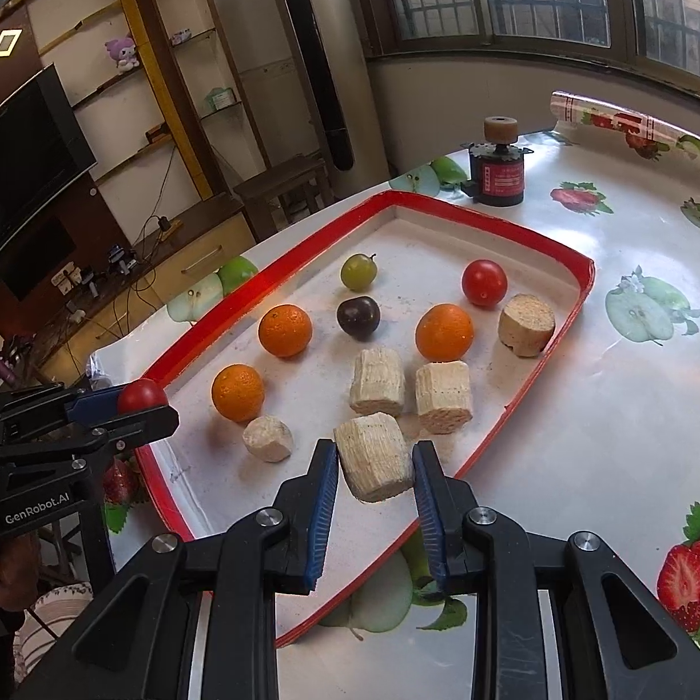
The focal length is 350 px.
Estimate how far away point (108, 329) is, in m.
1.364
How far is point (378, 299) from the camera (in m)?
0.258
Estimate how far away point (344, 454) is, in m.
0.115
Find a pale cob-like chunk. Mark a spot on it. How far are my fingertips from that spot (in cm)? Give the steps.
Where the fingertips would meet: pixel (374, 456), depth ≈ 12.9 cm
Pale cob-like chunk: pixel (374, 462), depth ≈ 11.0 cm
Ahead = object depth - fingertip depth = 11.0 - 12.9 = -1.9 cm
Right of the fingertips ≈ 0.0 cm
Down from the fingertips ≈ -0.4 cm
Total distance = sqrt(ahead^2 + right^2 + down^2) = sqrt((-1.9)^2 + 0.0^2 + (-0.4)^2) = 1.9 cm
